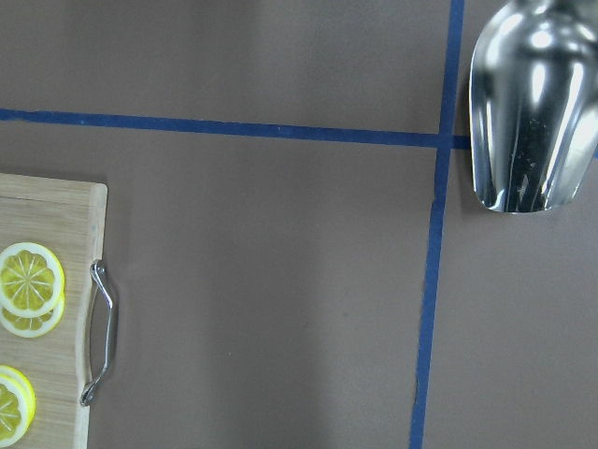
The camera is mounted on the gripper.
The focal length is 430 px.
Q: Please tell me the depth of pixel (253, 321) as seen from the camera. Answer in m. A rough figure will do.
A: 0.35
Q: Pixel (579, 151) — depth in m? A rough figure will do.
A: 0.29
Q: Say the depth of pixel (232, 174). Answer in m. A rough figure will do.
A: 0.34
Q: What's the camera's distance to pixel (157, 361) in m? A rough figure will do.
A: 0.35
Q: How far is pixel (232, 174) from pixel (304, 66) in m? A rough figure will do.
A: 0.10
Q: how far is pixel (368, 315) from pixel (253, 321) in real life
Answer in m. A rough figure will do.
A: 0.09
